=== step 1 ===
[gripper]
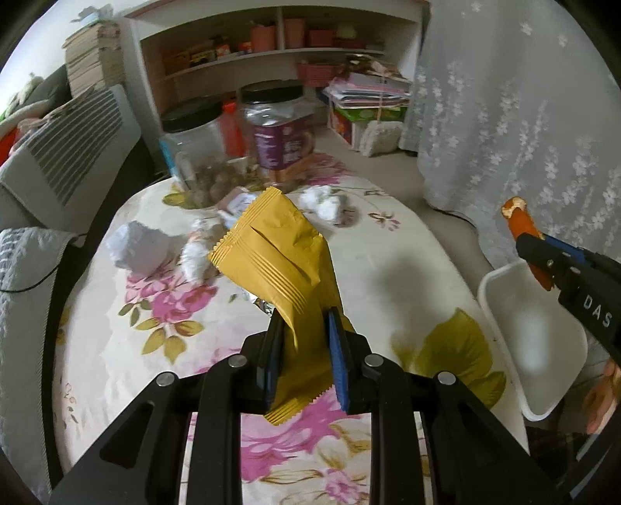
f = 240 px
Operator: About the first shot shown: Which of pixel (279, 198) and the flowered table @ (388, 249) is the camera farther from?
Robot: The flowered table @ (388, 249).
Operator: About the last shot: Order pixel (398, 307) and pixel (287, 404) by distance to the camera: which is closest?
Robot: Pixel (287, 404).
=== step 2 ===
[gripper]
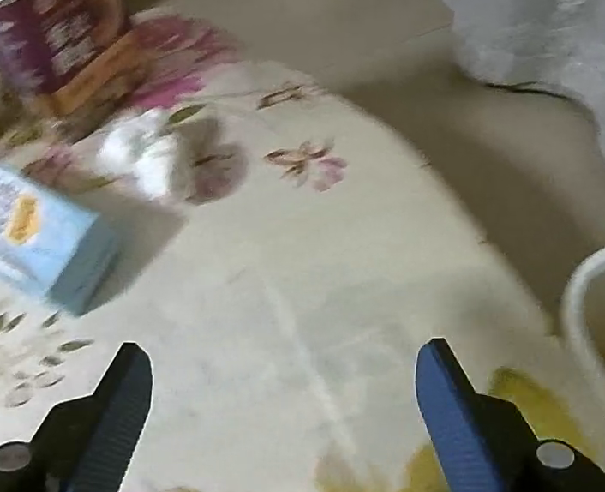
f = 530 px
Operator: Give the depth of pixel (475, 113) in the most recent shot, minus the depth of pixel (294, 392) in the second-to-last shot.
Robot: 57.4 cm.
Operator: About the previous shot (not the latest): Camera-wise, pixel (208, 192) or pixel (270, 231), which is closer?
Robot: Pixel (270, 231).
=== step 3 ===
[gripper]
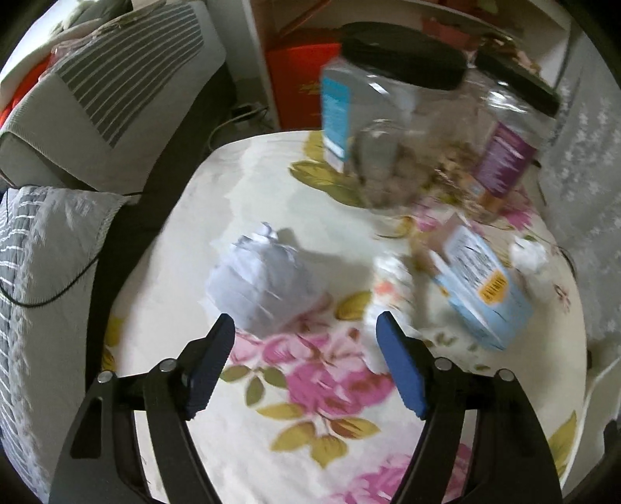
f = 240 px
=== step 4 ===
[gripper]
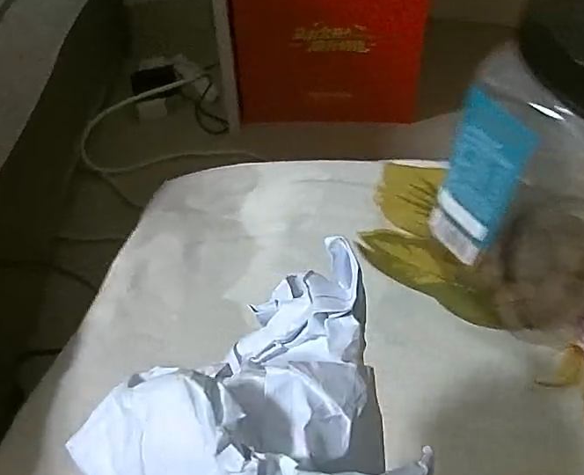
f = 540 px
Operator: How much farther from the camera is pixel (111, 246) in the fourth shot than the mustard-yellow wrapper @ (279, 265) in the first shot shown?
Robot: 56.7 cm.
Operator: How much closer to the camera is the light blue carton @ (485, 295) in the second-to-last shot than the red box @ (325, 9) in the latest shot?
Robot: 54.1 cm.
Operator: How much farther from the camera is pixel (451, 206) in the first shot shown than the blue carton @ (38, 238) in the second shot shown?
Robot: 40.1 cm.
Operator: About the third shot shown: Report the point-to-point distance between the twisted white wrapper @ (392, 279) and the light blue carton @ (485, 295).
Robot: 8.8 cm.
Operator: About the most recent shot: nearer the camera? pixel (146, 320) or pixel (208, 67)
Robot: Pixel (146, 320).
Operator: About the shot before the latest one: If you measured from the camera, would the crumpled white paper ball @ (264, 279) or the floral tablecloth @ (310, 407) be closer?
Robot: The crumpled white paper ball.
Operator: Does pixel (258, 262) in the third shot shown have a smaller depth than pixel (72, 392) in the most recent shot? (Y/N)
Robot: Y.
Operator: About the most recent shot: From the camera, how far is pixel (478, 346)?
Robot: 27.2 cm.
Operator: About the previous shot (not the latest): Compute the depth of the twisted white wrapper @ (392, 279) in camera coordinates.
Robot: 16.6 cm.
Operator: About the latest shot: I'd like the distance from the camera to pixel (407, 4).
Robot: 69.0 cm.
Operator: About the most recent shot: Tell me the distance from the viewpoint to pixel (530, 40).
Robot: 19.2 cm.
